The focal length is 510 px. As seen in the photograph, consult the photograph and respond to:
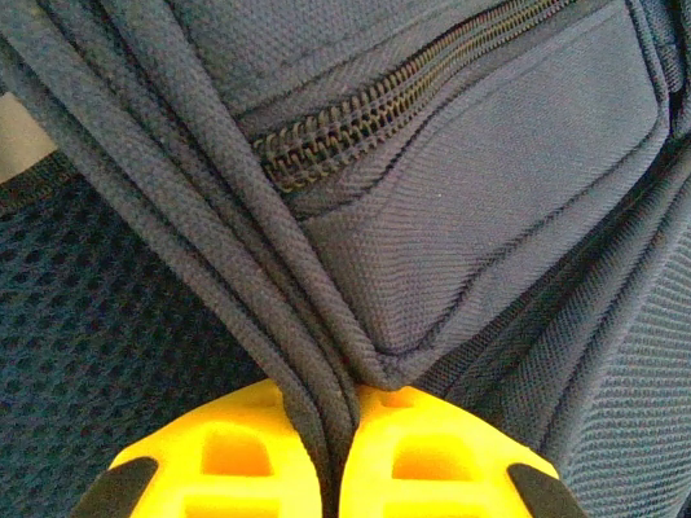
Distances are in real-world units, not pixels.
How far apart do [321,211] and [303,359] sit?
2.1cm

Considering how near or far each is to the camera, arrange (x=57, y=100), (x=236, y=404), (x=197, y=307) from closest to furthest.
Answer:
1. (x=57, y=100)
2. (x=236, y=404)
3. (x=197, y=307)

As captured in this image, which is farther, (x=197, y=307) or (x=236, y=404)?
(x=197, y=307)

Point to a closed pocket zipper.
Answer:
[432, 90]

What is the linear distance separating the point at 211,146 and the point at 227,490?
1.63 inches

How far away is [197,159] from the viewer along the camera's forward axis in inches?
2.54

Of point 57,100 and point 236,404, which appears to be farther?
point 236,404

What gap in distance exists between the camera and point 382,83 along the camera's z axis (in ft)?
0.253

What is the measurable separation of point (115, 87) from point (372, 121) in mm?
36

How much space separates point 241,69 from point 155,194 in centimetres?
2.0

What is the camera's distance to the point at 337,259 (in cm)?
7.5

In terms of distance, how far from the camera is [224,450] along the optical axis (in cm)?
7.0

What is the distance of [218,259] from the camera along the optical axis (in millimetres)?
65

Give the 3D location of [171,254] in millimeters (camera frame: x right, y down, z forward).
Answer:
(-22, -1, 64)

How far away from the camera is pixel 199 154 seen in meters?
0.065

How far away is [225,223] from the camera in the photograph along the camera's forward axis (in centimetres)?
6.7

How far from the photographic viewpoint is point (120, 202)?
61 mm

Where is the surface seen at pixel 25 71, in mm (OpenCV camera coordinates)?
(-36, -21, 55)
